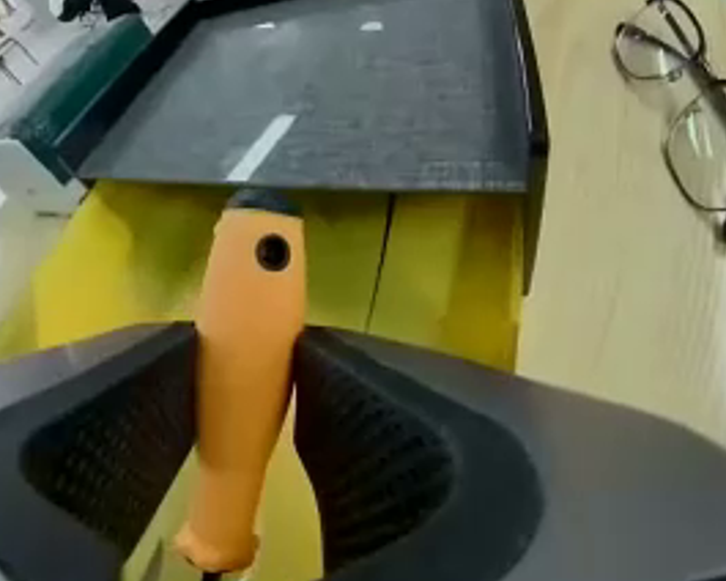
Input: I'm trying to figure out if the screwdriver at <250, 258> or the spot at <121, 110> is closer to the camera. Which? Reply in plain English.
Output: Comparing the screwdriver at <250, 258> with the spot at <121, 110>, the nearer to the camera is the screwdriver at <250, 258>.
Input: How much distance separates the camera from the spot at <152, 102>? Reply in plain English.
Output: The distance between the camera and the spot at <152, 102> comes out to 0.188 m.
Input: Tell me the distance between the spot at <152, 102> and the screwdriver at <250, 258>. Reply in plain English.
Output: The distance from the spot at <152, 102> to the screwdriver at <250, 258> is 0.151 m.
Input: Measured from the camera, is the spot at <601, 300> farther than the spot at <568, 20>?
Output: No
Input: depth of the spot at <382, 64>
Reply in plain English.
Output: The spot at <382, 64> has a depth from the camera of 0.153 m.
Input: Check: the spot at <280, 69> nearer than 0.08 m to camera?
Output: No
